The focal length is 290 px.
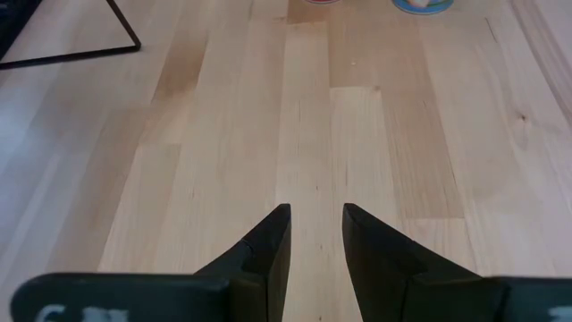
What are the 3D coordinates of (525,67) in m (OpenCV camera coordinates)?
(0.217, -0.088, 0.262)

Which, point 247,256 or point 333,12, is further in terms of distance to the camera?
point 333,12

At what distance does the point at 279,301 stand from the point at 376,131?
0.668ft

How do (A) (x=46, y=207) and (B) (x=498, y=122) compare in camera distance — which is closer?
(B) (x=498, y=122)

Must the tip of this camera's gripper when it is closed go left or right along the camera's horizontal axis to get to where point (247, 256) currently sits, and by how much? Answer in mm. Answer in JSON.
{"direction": "left", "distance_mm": 20}

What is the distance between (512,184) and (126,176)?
32.2 centimetres

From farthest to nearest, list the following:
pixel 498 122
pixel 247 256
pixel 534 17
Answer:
pixel 534 17 → pixel 498 122 → pixel 247 256

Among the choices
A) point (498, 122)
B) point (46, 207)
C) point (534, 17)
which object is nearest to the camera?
point (498, 122)

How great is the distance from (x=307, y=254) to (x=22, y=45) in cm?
47.7

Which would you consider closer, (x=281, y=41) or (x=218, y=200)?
(x=218, y=200)

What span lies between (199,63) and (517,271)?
34.0 cm

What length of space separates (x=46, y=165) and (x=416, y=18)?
41.3 cm

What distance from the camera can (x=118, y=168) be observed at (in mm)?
272

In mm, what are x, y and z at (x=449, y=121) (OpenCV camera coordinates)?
(138, -37, 247)

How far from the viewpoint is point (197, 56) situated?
0.331 meters

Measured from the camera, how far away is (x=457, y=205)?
8.39 inches

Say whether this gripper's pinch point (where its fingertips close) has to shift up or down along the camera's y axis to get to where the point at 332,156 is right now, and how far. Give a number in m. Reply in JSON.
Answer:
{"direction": "up", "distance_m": 0.026}

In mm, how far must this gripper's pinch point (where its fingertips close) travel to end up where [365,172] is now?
137

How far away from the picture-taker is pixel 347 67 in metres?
0.292

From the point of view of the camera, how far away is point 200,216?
0.779 ft

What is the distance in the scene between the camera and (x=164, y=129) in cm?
28.7

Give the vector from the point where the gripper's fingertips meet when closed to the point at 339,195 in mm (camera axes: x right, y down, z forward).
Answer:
(30, 6, 120)

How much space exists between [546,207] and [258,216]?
0.688 feet

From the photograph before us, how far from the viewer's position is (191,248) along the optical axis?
0.740ft

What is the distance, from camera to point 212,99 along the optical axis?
0.296 metres

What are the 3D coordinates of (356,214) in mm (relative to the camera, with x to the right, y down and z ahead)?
(22, 16, 95)

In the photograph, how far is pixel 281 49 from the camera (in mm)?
317
